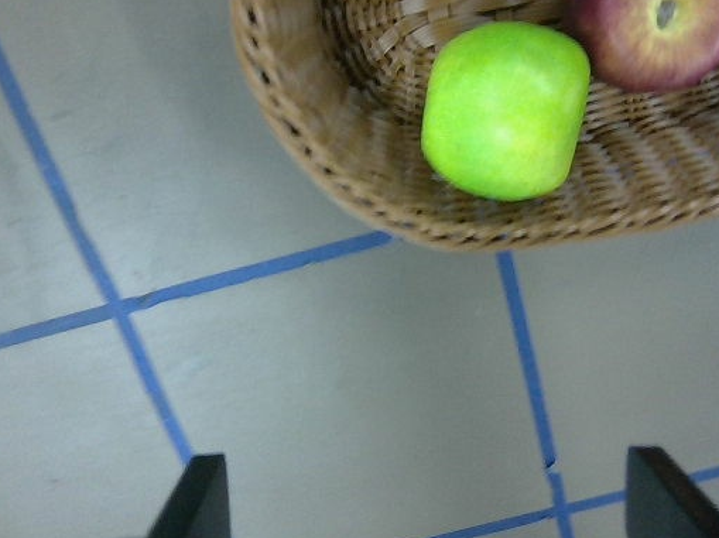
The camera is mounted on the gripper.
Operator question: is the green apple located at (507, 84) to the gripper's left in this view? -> no
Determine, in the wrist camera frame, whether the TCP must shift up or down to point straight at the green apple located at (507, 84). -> up
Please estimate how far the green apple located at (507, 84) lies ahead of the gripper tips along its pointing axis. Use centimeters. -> 13.1 cm
